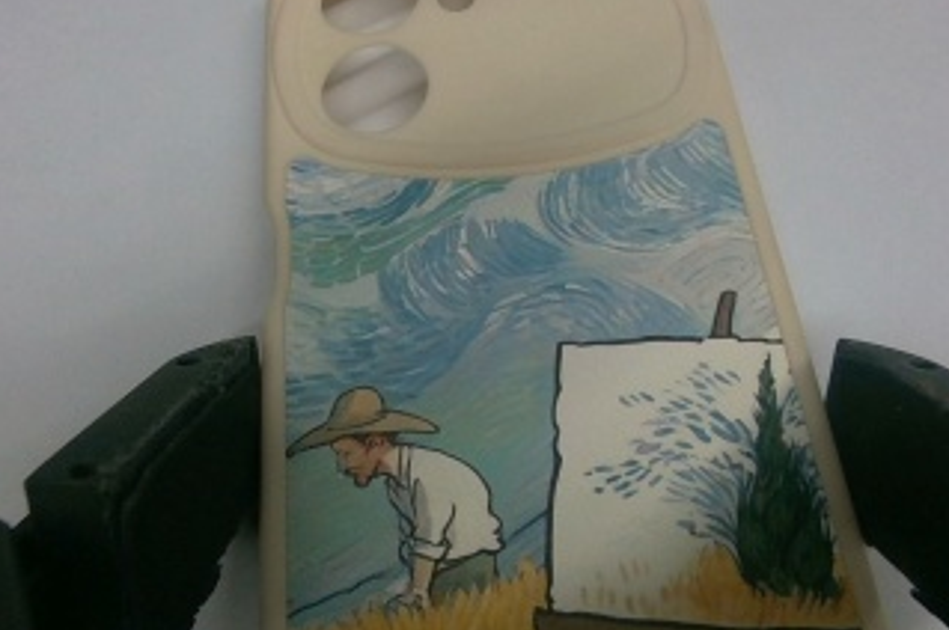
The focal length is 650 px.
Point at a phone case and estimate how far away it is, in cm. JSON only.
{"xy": [557, 515], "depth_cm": 8.7}
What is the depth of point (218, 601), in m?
0.095
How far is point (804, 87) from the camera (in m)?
0.126
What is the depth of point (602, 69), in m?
0.115
